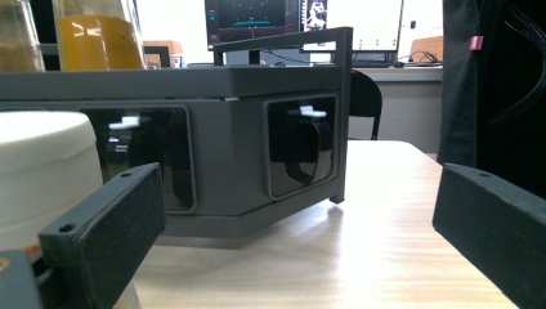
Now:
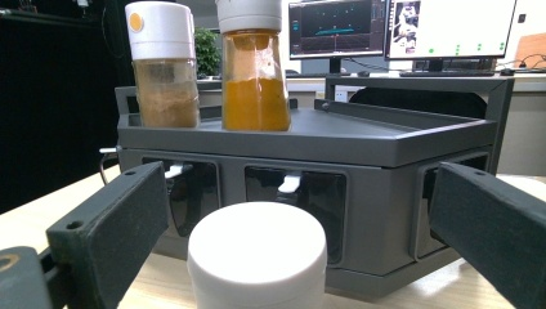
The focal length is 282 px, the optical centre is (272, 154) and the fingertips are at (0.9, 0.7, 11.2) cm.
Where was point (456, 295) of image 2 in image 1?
[320, 232]
